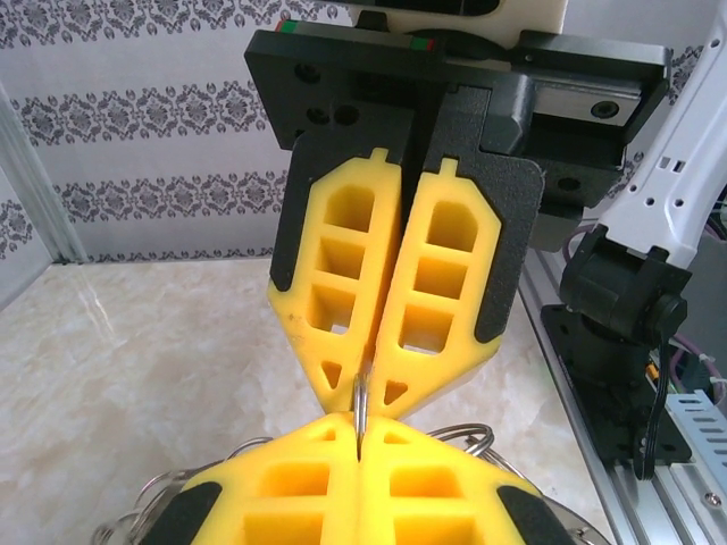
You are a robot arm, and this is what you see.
Input: What's the distance to pixel <214, 252> from the camera position? (in cm)
Output: ~77.0 cm
Input: Okay, pixel <344, 186> versus pixel <559, 412>: which one's closer to the camera?
Output: pixel <344, 186>
Input: camera to pixel <521, 122> distance pls
(in cm)
Output: ~9.7 cm
